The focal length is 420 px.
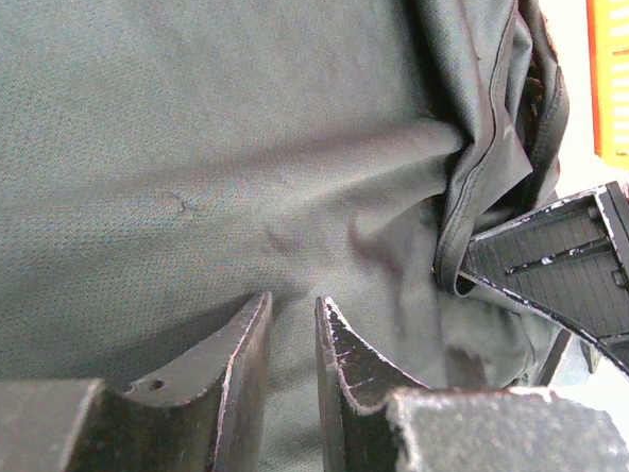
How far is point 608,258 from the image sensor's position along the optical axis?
0.575ft

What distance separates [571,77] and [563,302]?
278mm

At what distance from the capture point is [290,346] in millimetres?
161

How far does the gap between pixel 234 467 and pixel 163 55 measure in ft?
0.362

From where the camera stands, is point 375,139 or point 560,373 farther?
point 560,373

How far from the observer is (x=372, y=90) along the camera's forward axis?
0.183 m

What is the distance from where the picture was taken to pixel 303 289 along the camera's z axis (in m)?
0.163

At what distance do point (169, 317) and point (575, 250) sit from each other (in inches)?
6.77

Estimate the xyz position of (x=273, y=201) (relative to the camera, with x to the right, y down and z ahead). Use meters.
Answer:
(-0.015, -0.012, 0.148)

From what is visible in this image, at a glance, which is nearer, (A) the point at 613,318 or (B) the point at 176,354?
(B) the point at 176,354

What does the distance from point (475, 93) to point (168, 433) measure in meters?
0.200

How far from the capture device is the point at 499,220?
0.251 meters

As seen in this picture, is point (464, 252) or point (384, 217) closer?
point (384, 217)

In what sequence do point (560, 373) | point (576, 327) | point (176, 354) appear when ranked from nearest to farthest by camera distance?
point (176, 354) → point (576, 327) → point (560, 373)

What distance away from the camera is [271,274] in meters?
0.152

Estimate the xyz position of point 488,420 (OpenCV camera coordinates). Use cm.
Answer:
(1.4, 1.5, 3.2)

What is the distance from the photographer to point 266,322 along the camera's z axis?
139mm

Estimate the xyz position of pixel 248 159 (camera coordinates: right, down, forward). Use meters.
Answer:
(-0.023, -0.026, 0.141)

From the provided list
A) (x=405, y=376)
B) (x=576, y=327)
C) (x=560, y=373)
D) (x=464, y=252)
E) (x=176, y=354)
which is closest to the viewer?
(x=405, y=376)

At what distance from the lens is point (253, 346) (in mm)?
115

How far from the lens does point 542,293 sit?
190 millimetres

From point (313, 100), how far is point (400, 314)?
11.3cm

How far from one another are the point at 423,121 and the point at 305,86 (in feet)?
0.224
